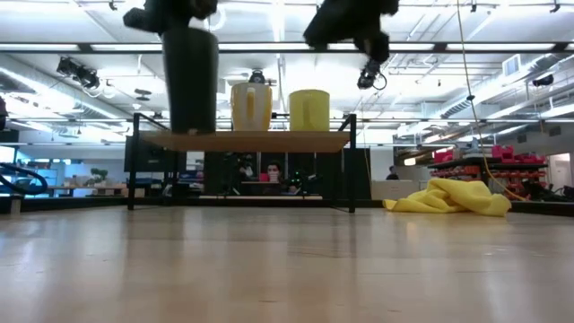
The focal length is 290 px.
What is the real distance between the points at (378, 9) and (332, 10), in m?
0.06
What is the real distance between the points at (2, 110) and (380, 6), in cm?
52.2
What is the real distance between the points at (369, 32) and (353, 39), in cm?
1.9
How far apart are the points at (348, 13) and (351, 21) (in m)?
0.03
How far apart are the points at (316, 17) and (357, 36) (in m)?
0.05
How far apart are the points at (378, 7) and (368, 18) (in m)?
0.01
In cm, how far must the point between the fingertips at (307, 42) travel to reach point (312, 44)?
0.7
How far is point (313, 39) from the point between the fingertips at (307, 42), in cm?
1.0
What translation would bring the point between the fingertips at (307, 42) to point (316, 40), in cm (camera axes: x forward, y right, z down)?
0.3, 1.0, -0.3
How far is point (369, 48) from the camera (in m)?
0.39
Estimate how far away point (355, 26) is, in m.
0.33
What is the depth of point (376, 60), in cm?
38.0
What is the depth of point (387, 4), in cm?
32.0
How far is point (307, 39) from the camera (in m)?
0.32
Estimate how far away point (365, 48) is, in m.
0.39
